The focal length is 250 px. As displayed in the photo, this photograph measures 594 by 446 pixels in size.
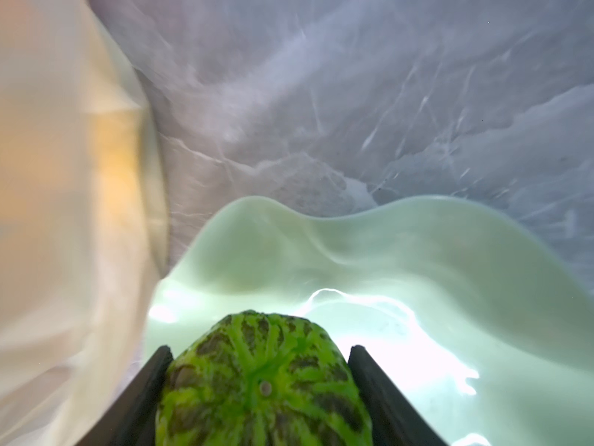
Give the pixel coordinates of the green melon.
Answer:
(263,385)

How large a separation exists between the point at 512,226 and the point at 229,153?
0.504 feet

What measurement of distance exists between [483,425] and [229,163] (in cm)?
18.9

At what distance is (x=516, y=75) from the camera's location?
113 mm

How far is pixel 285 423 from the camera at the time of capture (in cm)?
6.4

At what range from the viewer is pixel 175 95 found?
0.568 ft

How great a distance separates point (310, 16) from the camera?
0.134 m

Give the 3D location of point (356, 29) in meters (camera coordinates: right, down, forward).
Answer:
(0.029, -0.091, 0.128)

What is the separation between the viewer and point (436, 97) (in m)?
0.123

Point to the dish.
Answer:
(421, 239)

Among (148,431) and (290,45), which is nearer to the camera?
(148,431)

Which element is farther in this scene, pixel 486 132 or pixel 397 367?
pixel 397 367

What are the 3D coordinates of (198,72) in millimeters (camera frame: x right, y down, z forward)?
(-69, -97, 163)

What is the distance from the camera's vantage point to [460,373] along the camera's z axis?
13.5 centimetres

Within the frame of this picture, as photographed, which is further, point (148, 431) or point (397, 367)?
point (397, 367)

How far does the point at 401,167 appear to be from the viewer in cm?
13.3

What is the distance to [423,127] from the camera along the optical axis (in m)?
0.127

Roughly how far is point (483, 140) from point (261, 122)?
112 millimetres

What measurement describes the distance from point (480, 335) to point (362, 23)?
5.93 inches
